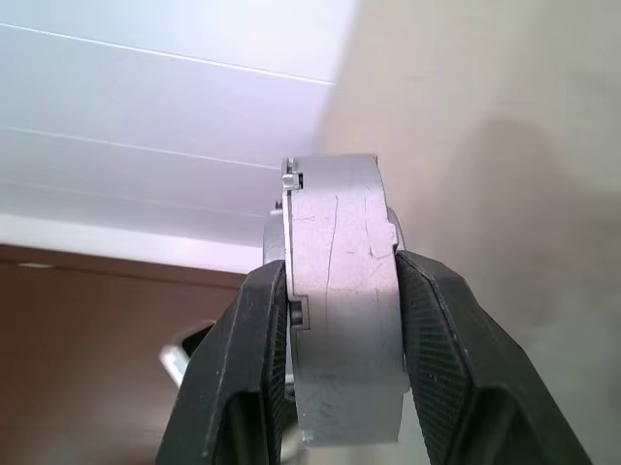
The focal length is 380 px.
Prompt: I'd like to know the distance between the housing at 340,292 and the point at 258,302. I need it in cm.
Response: 2.2cm

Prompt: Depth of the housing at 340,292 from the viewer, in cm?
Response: 8.6cm

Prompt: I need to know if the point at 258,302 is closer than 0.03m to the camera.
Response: nope

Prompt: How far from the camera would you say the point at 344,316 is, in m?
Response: 0.085m

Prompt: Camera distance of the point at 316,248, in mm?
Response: 90mm

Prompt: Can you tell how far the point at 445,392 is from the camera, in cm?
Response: 6.5cm

